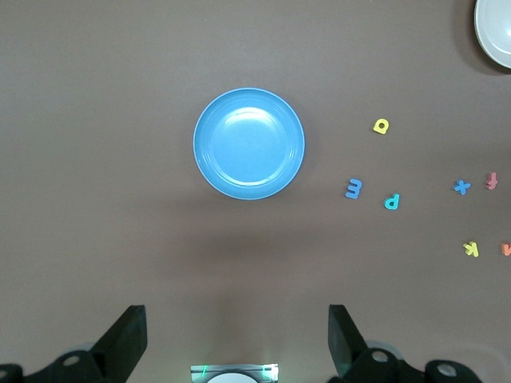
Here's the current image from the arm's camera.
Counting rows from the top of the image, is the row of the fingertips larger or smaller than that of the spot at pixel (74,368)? The row number is smaller for the fingertips.
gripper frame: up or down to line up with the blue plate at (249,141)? Go up.
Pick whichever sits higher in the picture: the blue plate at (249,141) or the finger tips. In the picture, the blue plate at (249,141) appears higher than the finger tips.
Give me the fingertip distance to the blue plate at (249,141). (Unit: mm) Something like 434 mm.
